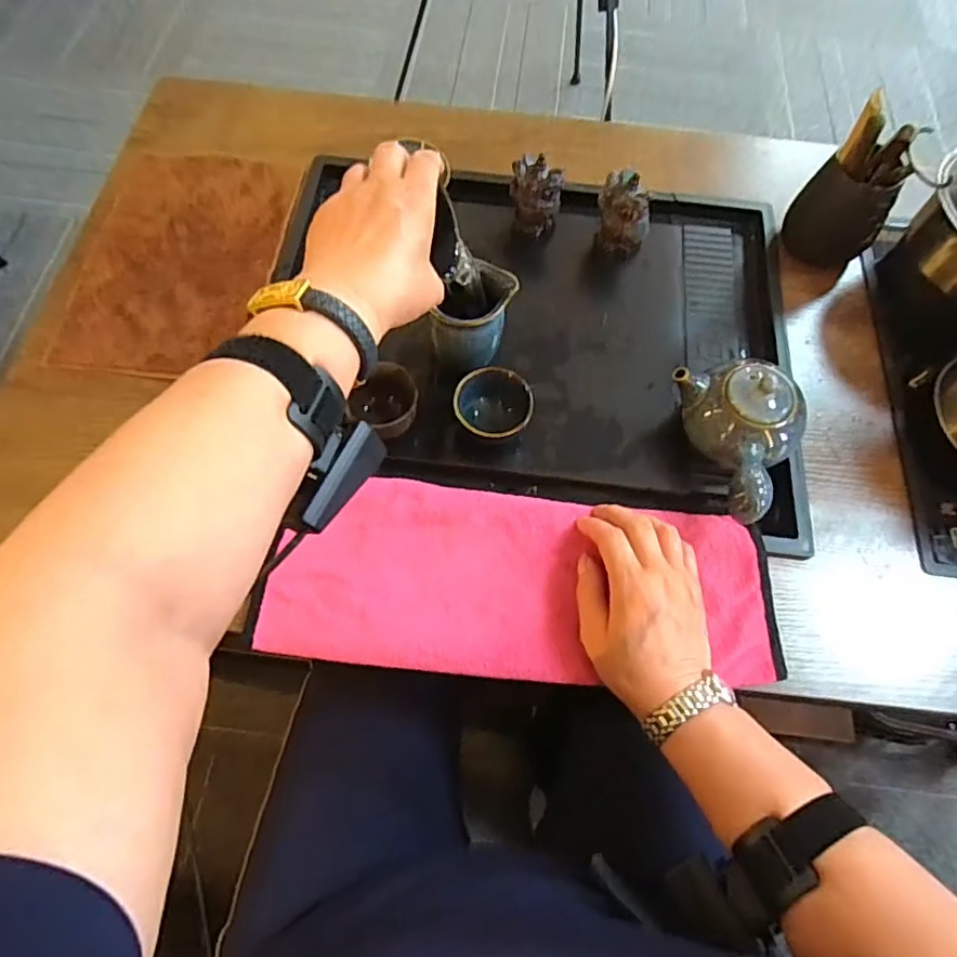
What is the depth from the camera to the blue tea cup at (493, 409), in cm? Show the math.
Edge pixels: (452, 404), (534, 404)
Real span across the line of sight ≈ 6.8 cm
Span in pixels = 534 − 452 = 82 px
Focal length ≈ 600 px
Distance = focal length × real span / span in pixels = 600 × 6.8 / 82 = 49.8 cm
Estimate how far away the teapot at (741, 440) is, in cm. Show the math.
Edge pixels: (743, 358), (743, 525)
Real span across the line of sight ≈ 13.2 cm
Span in pixels = 525 − 358 = 167 px
Distance = focal length × real span / span in pixels = 600 × 13.2 / 167 = 47.4 cm
